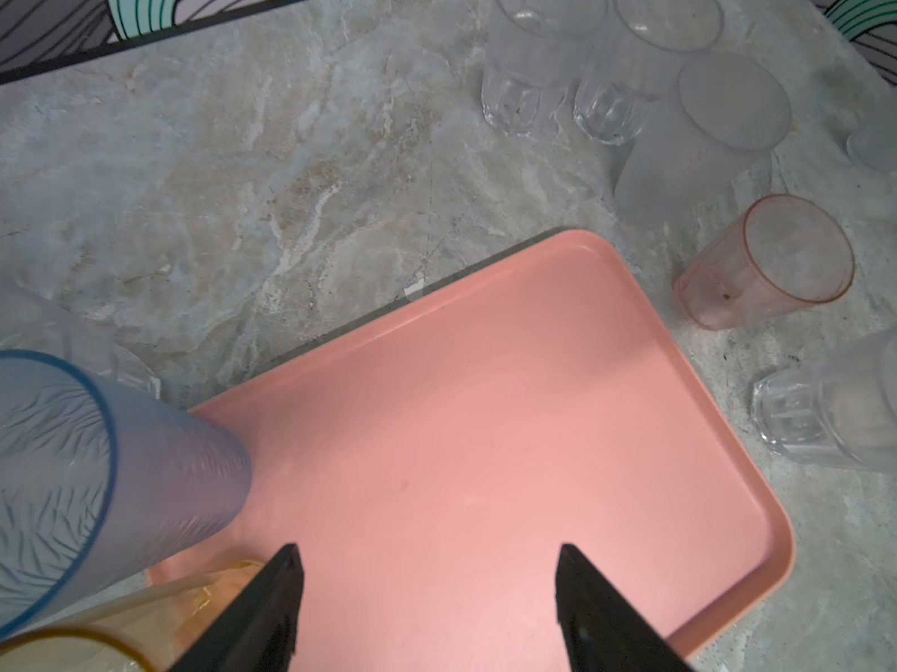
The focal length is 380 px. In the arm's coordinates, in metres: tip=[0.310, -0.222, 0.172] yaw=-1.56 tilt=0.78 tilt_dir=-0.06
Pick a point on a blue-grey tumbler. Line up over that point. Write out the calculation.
Blue-grey tumbler: at (14, 495)
Going straight down, the gripper lands at: (413, 502)
Error right in the image ≈ -0.167 m
Error up in the image ≈ 0.012 m
Image right, in the arm's axes = (cos(yaw), sin(yaw)) = (cos(-1.56), sin(-1.56)) = (0.011, -1.000)
Image up, in the arm's axes = (-sin(yaw), cos(yaw)) = (1.000, 0.011)
Move = error right × image right + error up × image up = -0.167 × (0.011, -1.000) + 0.012 × (1.000, 0.011) = (0.010, 0.167) m
Target = tip + move = (0.310, -0.222) + (0.010, 0.167) = (0.320, -0.055) m
Length of the move = √(0.010² + 0.167²) = 0.167 m
Lined up before the move (within 0.02 m)? 0.167 ≥ 0.02, so no
